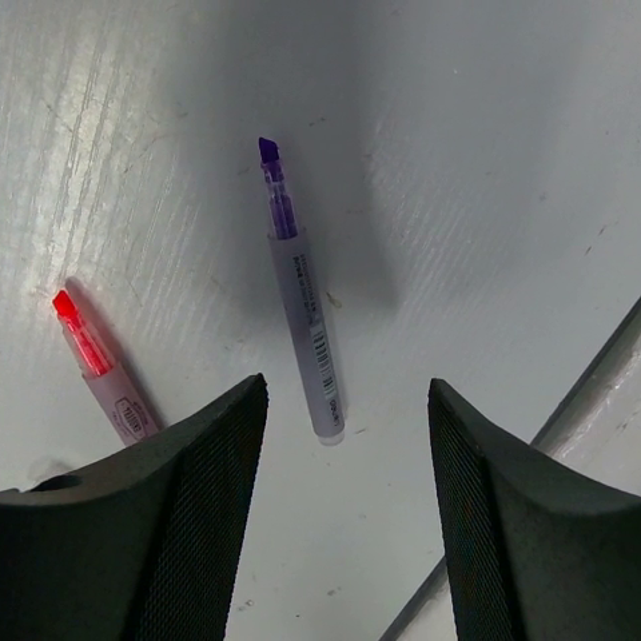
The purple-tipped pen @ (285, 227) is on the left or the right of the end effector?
Left
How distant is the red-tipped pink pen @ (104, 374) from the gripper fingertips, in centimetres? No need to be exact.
7 centimetres
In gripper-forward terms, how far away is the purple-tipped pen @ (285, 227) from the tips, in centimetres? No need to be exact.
3 centimetres
